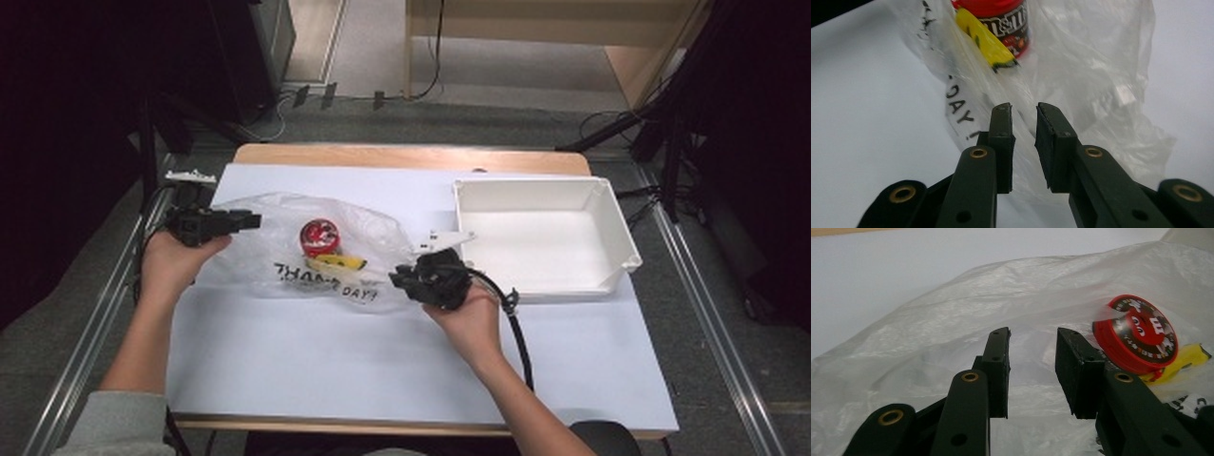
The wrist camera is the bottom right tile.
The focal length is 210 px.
The width across the tub @ <1139, 335> works out to 49mm.
The depth of the tub @ <1139, 335> is 149mm.
